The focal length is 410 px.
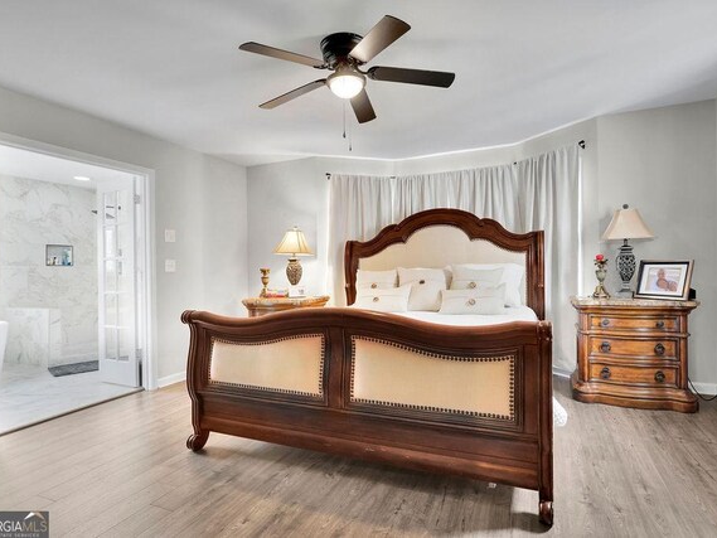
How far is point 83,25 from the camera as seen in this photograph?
7.39ft

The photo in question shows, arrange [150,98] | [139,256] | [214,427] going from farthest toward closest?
[139,256], [150,98], [214,427]

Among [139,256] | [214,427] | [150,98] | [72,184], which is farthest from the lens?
[72,184]

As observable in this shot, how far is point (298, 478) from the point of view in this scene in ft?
7.36

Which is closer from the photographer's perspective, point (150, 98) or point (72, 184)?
point (150, 98)

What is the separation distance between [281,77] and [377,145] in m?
1.73

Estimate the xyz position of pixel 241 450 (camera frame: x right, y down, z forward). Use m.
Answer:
(-0.74, 1.15, 2.61)

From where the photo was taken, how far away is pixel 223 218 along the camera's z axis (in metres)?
5.02

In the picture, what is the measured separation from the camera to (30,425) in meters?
3.16

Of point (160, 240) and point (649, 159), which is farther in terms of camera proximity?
point (160, 240)

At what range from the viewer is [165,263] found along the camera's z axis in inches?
167

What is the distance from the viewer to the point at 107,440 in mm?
2837

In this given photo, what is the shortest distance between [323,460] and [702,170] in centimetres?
386

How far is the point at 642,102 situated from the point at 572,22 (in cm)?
170

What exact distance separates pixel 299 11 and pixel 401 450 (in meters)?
2.31

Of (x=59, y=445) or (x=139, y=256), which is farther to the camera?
(x=139, y=256)

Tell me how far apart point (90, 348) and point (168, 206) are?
9.60ft

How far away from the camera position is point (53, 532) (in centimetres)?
182

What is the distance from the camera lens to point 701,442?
8.28ft

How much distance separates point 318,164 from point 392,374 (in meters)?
3.46

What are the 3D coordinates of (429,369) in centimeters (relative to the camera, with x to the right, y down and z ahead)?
(35, 50, 202)

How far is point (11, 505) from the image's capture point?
2.04m

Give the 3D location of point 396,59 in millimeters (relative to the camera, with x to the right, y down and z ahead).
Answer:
(249, -1364, 2663)
